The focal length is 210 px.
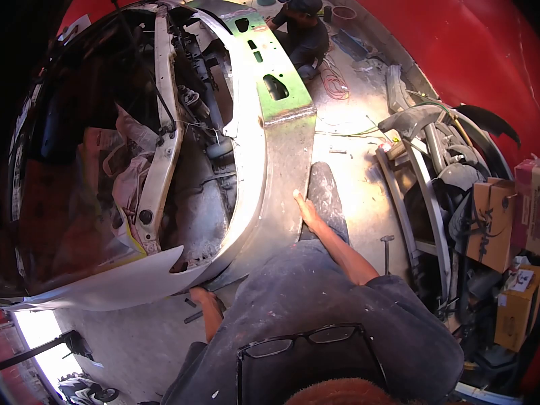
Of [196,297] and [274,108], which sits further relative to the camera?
[274,108]

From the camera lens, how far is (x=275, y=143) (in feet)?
2.290

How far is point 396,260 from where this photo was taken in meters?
1.437

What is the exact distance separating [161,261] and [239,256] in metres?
0.282

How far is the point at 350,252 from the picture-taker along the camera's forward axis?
1.679ft

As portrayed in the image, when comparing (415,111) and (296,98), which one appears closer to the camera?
(296,98)

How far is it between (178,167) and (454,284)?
4.965 feet

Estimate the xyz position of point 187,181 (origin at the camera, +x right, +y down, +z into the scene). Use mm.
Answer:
(-272, -72, 652)

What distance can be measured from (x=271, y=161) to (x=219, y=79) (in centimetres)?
122.9

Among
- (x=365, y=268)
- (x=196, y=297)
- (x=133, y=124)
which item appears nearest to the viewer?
(x=365, y=268)

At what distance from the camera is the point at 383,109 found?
1.518 m

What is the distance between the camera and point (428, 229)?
138.4 centimetres

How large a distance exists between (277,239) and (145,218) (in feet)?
1.333

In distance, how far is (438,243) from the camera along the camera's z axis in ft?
2.930

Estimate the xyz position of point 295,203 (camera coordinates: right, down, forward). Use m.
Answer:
(0.082, 0.005, 0.672)

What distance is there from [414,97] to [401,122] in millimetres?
1171

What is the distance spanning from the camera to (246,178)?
64.4cm

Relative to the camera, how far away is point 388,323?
21.3 cm

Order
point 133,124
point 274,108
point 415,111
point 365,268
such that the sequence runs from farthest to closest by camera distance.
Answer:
point 415,111
point 274,108
point 133,124
point 365,268

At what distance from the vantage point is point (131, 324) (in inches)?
56.00

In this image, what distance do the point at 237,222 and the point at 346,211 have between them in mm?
1153

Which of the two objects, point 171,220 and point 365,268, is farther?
point 171,220

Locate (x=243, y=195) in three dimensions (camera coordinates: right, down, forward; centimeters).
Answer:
(-8.2, -2.3, 64.4)
